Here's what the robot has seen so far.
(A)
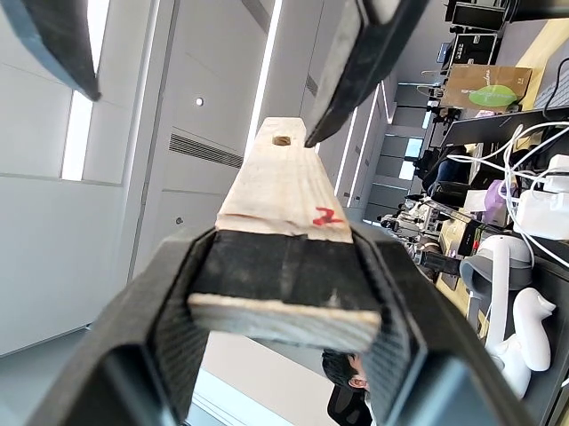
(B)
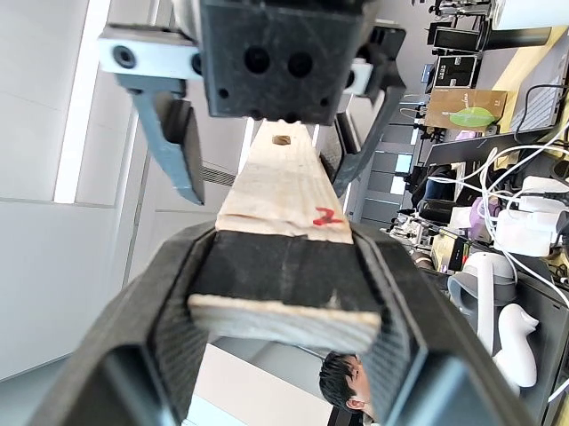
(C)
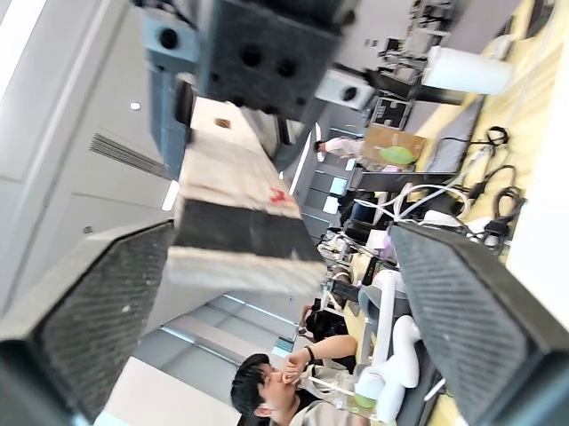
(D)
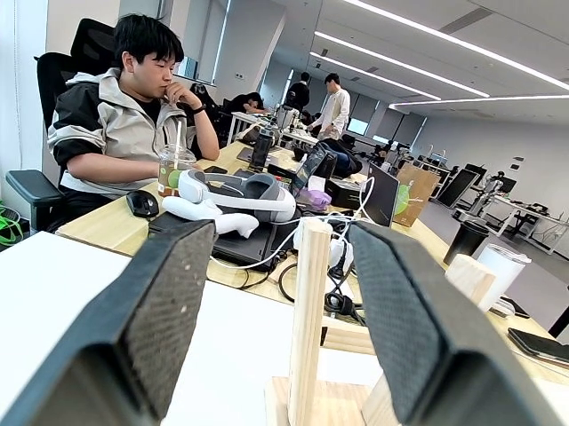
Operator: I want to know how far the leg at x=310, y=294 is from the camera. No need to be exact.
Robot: 234 millimeters
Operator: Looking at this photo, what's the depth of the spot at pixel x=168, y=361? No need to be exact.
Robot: 67 millimeters
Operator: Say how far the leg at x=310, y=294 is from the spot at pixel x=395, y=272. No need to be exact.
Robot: 176 millimeters
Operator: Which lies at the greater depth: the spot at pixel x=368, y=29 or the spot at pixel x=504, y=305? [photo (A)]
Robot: the spot at pixel x=504, y=305
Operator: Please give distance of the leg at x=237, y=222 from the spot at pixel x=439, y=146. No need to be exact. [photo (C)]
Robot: 1065 millimeters
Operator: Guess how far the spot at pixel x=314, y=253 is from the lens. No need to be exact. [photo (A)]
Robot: 73 millimeters
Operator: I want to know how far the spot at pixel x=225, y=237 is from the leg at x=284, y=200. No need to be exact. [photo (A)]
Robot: 26 millimeters
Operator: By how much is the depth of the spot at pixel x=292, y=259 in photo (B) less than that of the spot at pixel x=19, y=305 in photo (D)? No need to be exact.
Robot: 246 millimeters
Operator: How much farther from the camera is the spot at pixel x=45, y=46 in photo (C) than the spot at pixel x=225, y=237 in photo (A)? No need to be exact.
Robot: 1369 millimeters
